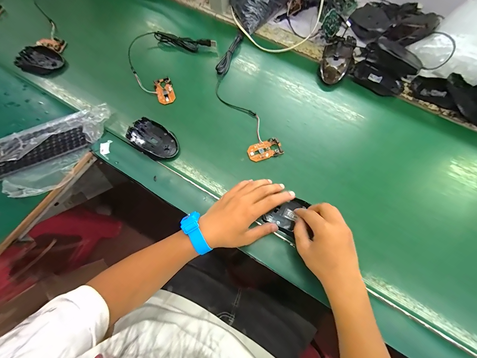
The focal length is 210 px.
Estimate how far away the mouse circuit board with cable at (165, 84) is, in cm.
49.0
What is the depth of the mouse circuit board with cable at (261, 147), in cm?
46.6
